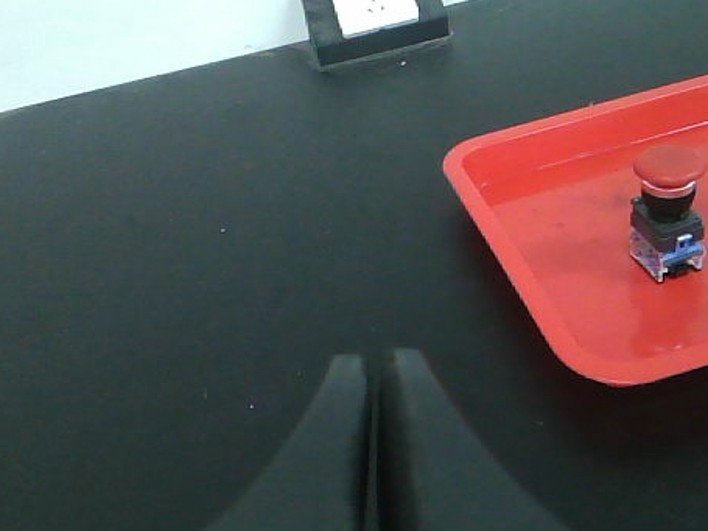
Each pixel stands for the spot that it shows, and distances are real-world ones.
So how far is the spot at pixel (x=22, y=80) from the spot at pixel (x=170, y=441)?

57.3 centimeters

Of the spot at pixel (x=22, y=80) and the spot at pixel (x=672, y=360), which sits deeper in the scene?

the spot at pixel (x=22, y=80)

Where along the depth axis is the spot at pixel (x=518, y=175), counting from the camera?

57.6 centimeters

From the camera, how far is the spot at pixel (x=657, y=407)?

39.7 centimeters

Say how far the spot at pixel (x=657, y=407) is from the spot at pixel (x=672, y=360).

3.3 centimeters

Find the distance between the spot at pixel (x=170, y=441) and the camera.

44.4 centimeters

The spot at pixel (x=403, y=226) — depth?

55.9 centimeters

